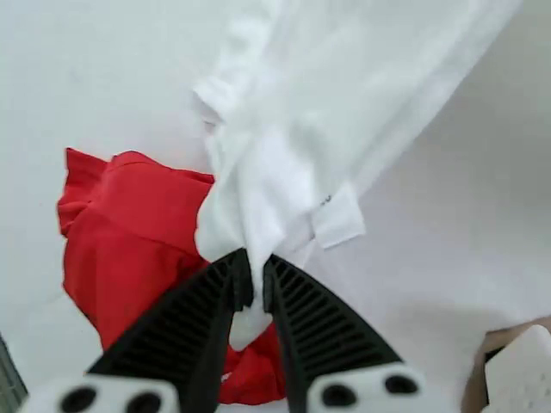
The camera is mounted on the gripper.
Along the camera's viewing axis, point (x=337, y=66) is 191mm out.
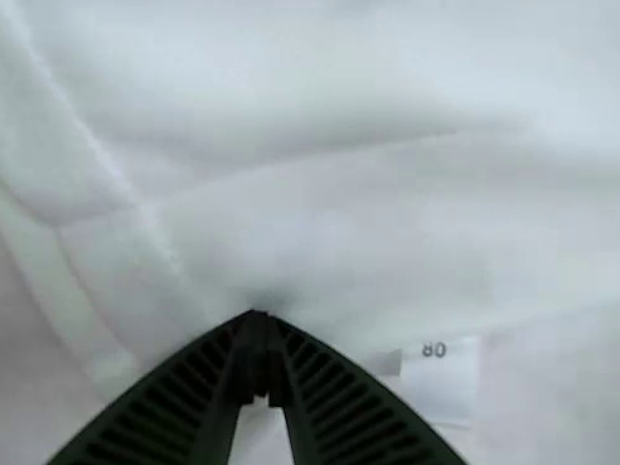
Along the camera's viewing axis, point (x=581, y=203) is 112mm out.
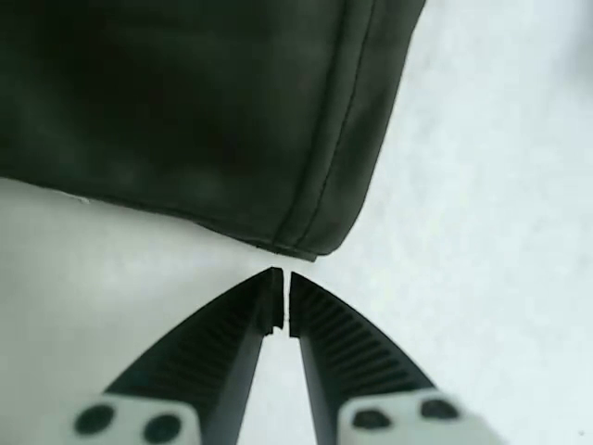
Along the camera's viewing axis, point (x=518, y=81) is 128mm out.
